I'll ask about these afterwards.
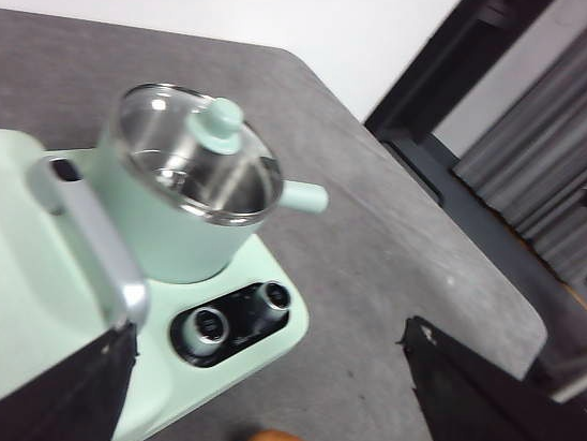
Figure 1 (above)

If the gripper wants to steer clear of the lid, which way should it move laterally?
right
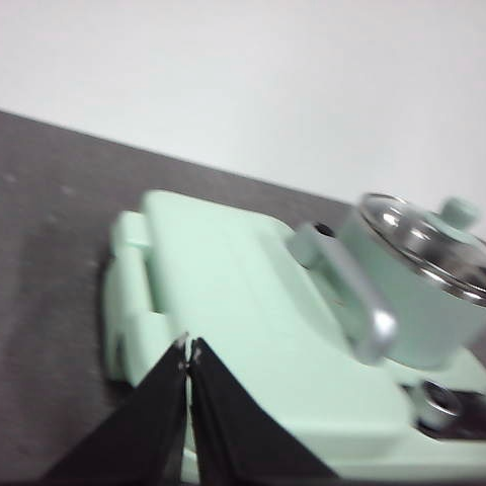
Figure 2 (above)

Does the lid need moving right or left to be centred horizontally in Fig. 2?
left
